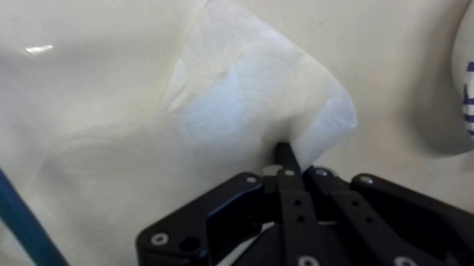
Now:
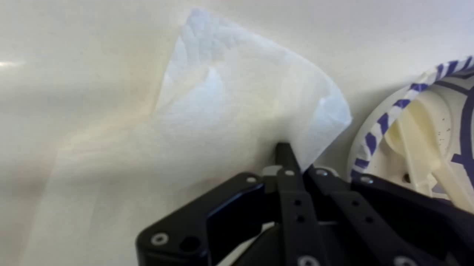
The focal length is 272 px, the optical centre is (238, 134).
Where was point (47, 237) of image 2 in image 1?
[164, 130]
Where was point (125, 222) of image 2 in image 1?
[232, 115]
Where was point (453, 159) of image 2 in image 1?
out of view
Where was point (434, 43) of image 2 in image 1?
out of view
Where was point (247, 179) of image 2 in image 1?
on the gripper
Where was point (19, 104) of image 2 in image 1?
out of view
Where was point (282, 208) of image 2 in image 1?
on the gripper
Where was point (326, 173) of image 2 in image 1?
on the gripper
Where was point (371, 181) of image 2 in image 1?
on the gripper
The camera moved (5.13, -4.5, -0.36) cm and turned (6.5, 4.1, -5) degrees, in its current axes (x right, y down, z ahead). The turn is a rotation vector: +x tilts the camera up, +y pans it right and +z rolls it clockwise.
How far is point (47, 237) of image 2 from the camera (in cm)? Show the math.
Match in image 1: (164, 130)
Lens distortion: small
Corrected for the turn = (164, 130) rotated by (-6.5, -4.1, 5) degrees = (142, 154)
Shift in x = 142 - 47 = 95 px
Pixels from centre = 142 - 238 = -96 px
Depth = (focal length × move right - pixels from centre × move ahead) / shift = (272 × 5.13 - (-96) × (-0.36)) / 95 = (1395.36 - 34.56) / 95 = 1360.8 / 95 = 14.3 cm
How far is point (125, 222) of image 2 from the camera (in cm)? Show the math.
Match in image 1: (232, 115)
Lens distortion: small
Corrected for the turn = (232, 115) rotated by (-6.5, -4.1, 5) degrees = (213, 145)
Shift in x = 213 - 125 = 88 px
Pixels from centre = 213 - 238 = -25 px
Depth = (focal length × move right - pixels from centre × move ahead) / shift = (272 × 5.13 - (-25) × (-0.36)) / 88 = (1395.36 - 9) / 88 = 1386.36 / 88 = 15.8 cm
